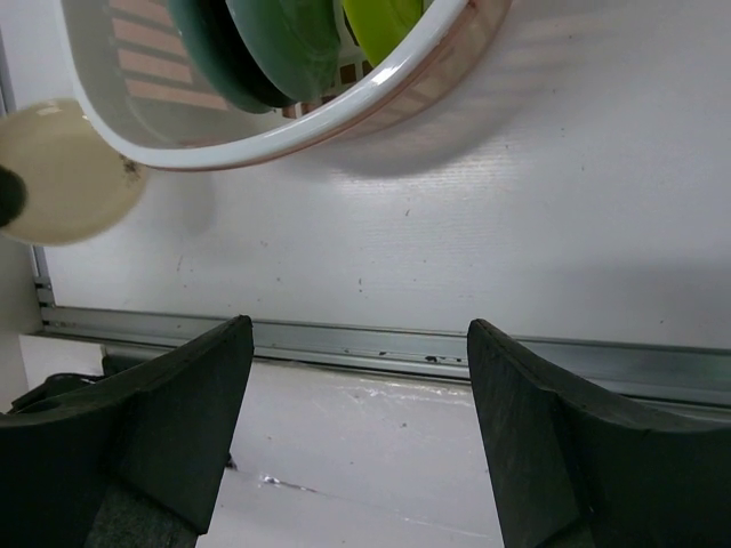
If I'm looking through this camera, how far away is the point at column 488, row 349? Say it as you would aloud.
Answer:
one hundred twenty-two millimetres
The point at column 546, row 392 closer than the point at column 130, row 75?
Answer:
yes
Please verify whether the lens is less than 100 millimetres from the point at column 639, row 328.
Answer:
no
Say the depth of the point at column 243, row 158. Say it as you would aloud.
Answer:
two hundred sixty-six millimetres
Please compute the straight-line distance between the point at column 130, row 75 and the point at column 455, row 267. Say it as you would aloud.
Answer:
three hundred five millimetres
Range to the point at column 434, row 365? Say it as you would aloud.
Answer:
four hundred twenty-eight millimetres
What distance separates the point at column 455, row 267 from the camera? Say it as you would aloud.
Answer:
three hundred ninety-seven millimetres
